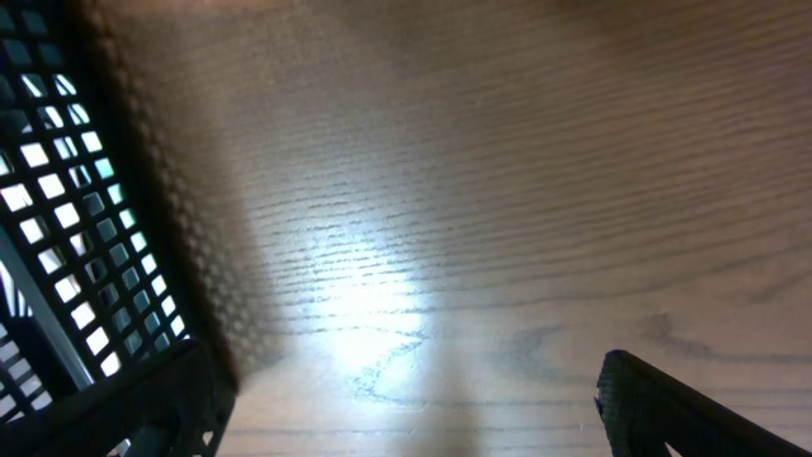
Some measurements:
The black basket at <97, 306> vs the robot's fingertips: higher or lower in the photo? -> Higher.
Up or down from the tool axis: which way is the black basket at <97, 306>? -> Down.
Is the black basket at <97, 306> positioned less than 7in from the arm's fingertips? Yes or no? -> Yes.
